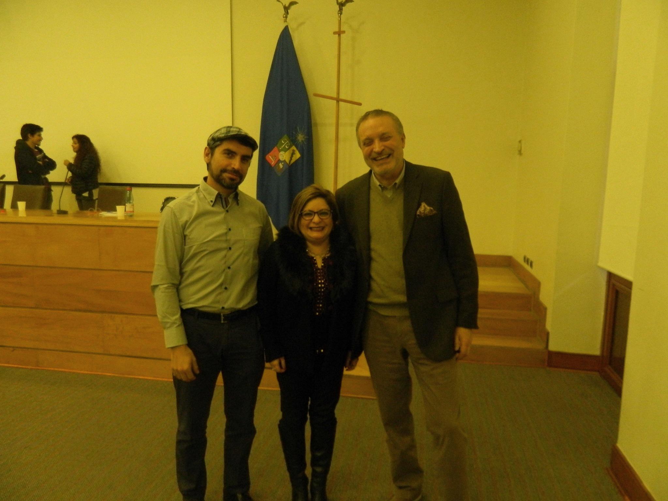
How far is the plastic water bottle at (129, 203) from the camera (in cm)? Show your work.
Opposite edges: (129, 186), (129, 216)
True span ~ 21.5 cm
Span in the image = 216 - 186 = 30 px
Focal length ~ 490 px
Distance from the camera = focal length * true span / span in the image = 490 * 21.5 / 30 = 351.2 cm
